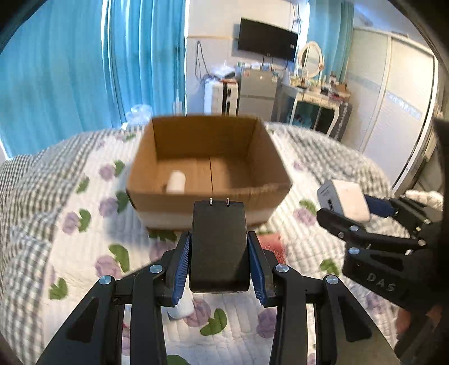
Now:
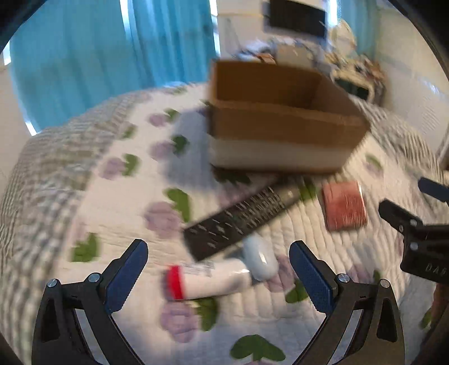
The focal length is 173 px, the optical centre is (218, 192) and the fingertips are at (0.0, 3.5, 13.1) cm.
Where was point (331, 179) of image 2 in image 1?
[257, 231]
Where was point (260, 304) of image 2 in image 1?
[180, 334]
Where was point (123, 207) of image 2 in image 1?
[80, 258]
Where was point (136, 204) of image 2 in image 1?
[89, 256]
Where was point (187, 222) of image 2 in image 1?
[125, 271]
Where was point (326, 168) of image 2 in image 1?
[253, 222]
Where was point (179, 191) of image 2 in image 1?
[120, 246]
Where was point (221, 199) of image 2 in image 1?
[152, 253]
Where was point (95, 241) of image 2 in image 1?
[64, 284]
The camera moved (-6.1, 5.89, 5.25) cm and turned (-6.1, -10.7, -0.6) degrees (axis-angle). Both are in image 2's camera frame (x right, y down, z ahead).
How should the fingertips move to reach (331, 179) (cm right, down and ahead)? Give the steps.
In image 1: (257, 231)
Lens distortion: too large to triangulate
Depth by eye ≈ 22.6 cm
Right of the camera ≈ 17.7 cm
Down from the camera ≈ -1.9 cm
From the fingertips = (right, down, depth) − fingertips = (17.7, -1.9, 22.6) − (0.0, 3.5, 13.1) = (17.7, -5.4, 9.5) cm
Is that point where the fingertips would close? no
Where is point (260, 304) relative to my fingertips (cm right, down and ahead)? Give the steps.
In image 1: (180, 334)
Lens distortion: too large to triangulate
Depth by eye ≈ 14.6 cm
Right of the camera ≈ 4.3 cm
Down from the camera ≈ 11.5 cm
From the fingertips = (right, down, depth) − fingertips = (4.3, 11.5, 14.6) − (0.0, 3.5, 13.1) = (4.3, 8.0, 1.5) cm
Is that point where the fingertips would close? no
